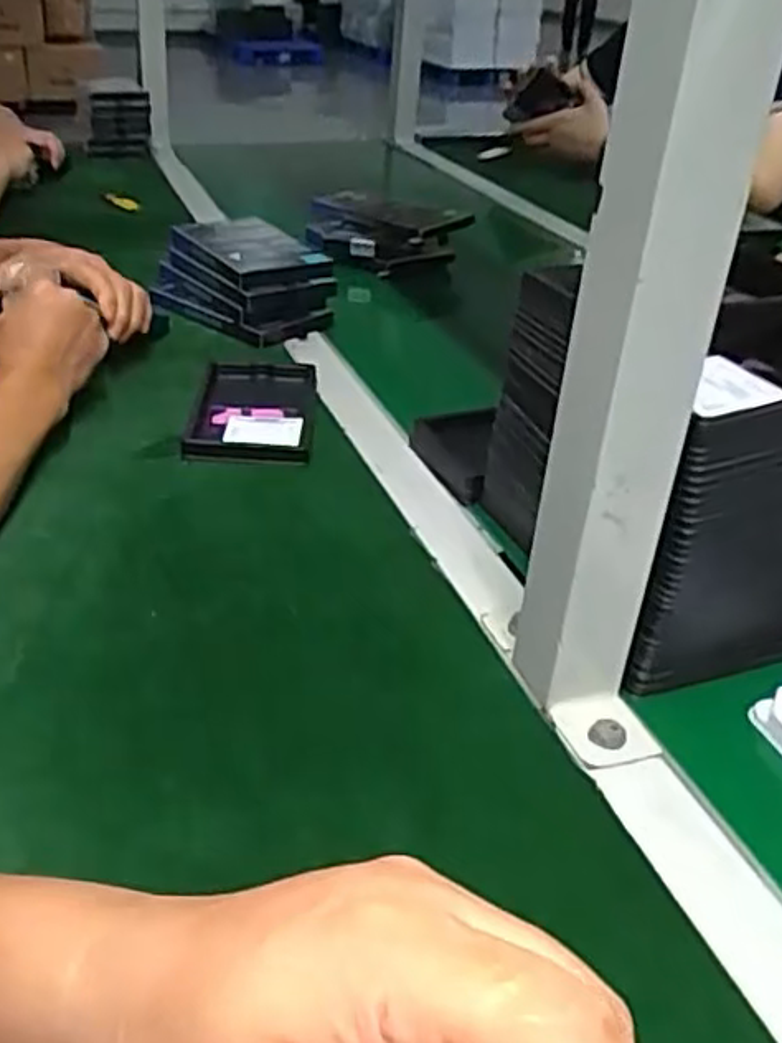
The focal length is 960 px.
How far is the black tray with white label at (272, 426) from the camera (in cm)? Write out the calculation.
Edge pixels: (189, 419), (315, 419)
Real span ≈ 9.8 cm
Span in pixels = 315 - 189 = 126 px
Depth = focal length × real span / span in pixels = 960 × 9.8 / 126 = 74.7 cm
